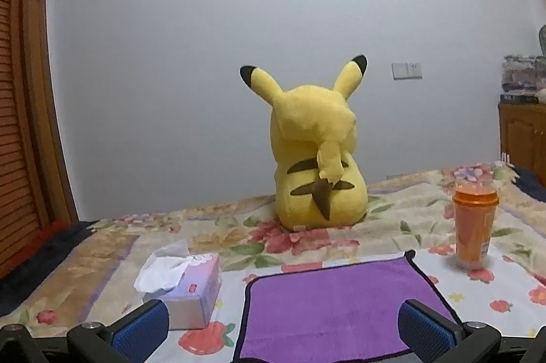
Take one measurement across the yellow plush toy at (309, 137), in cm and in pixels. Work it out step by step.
Real size ≈ 35.2 cm
Edge pixels: (305, 85), (318, 227)
Size in the image = √((318 − 305)² + (227 − 85)²) = 143 px
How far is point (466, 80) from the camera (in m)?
1.74
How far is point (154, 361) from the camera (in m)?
0.42
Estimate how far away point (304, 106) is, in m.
0.79
